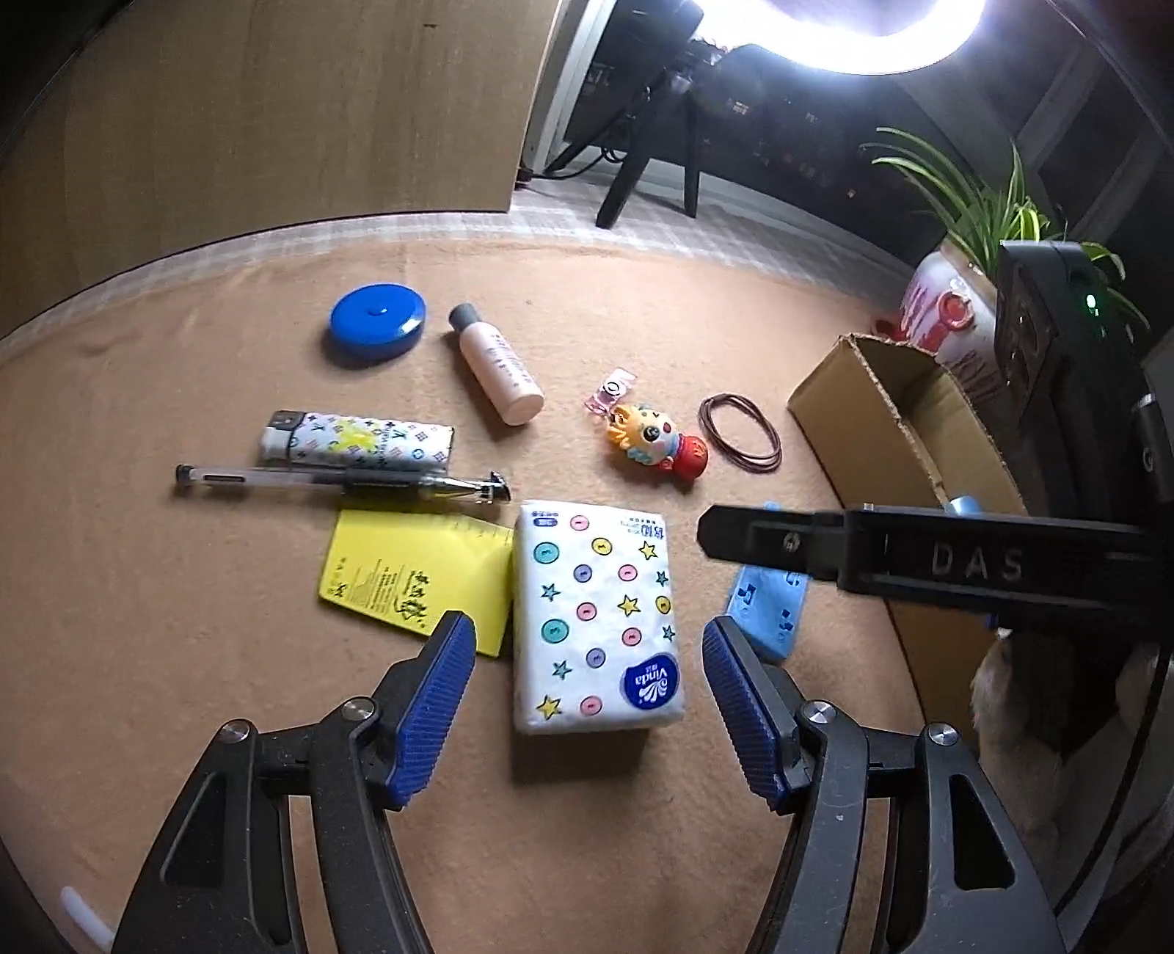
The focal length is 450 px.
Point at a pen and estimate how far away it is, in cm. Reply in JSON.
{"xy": [345, 481], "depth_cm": 15.4}
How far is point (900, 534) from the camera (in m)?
0.07
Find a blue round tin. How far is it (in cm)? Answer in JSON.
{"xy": [378, 320], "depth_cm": 18.9}
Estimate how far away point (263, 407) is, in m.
0.16
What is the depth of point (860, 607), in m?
0.21
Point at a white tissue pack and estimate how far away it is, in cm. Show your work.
Location: (599, 617)
Opposite edges: (513, 617), (674, 618)
Size in the image = sqrt((674 - 513)^2 + (618 - 617)^2) = 161 px
Physical size: about 5.2 cm
Distance from the camera = focal length * physical size / size in the image = 450 * 5.2 / 161 = 14.5 cm
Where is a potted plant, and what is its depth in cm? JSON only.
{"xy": [947, 309], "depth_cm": 28.0}
